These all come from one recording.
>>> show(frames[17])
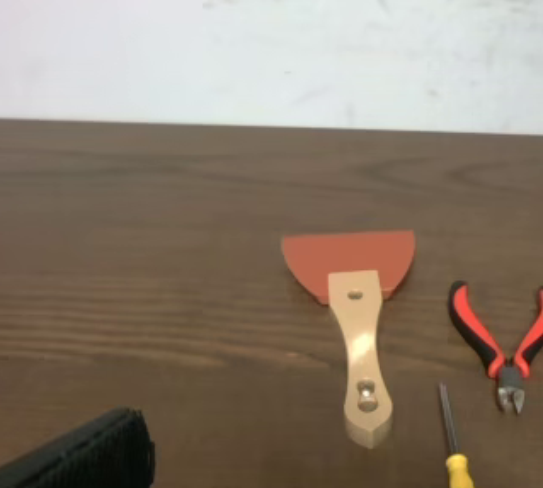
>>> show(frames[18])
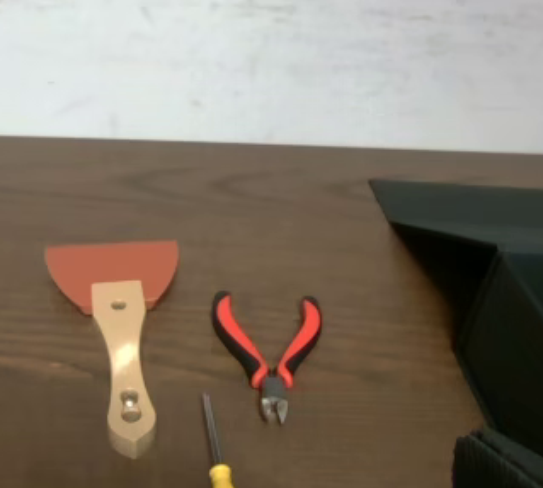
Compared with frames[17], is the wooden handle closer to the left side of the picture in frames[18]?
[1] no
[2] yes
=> [2] yes
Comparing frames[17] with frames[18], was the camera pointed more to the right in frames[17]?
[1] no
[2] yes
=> [1] no
